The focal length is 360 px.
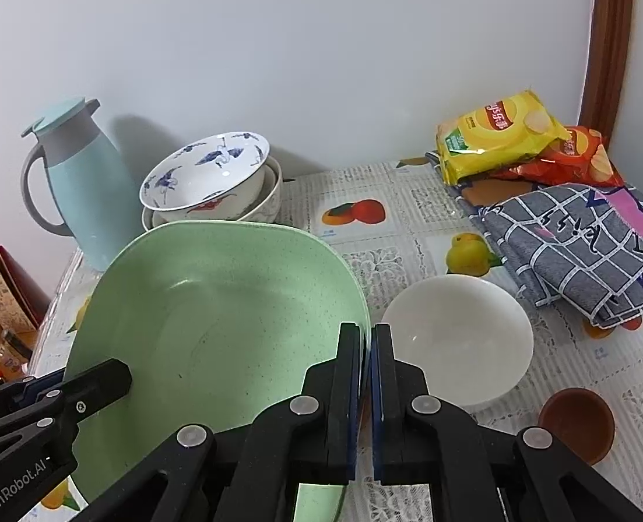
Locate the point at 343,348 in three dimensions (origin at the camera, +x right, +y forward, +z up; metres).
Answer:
(0.006, 0.107, -0.027)

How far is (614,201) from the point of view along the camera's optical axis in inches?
13.33

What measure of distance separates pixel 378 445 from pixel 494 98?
0.60 metres

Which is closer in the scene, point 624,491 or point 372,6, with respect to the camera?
point 624,491

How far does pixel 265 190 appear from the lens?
0.44 metres

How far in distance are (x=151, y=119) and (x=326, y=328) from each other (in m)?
0.48

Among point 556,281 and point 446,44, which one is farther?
point 446,44

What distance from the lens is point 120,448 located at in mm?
140

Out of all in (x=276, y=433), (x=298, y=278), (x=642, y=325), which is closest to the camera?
(x=276, y=433)

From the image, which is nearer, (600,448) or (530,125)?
(600,448)

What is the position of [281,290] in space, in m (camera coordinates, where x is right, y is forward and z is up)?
(-0.019, 0.166, -0.014)

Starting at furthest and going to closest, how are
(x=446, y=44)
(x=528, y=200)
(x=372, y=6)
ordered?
(x=446, y=44) → (x=372, y=6) → (x=528, y=200)

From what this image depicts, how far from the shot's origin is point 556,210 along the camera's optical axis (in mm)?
348

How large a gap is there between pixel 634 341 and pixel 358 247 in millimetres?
334

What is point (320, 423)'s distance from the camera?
77mm

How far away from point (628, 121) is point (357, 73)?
0.50 m

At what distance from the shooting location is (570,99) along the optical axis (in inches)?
19.87

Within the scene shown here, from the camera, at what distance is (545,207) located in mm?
355

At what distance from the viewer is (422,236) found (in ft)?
1.35

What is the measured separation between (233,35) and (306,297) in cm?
42.4

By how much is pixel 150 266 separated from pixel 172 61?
396 millimetres

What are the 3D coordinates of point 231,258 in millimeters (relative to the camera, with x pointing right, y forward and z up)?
(-44, 171, 1)

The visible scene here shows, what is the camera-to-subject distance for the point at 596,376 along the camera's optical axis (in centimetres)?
25.1
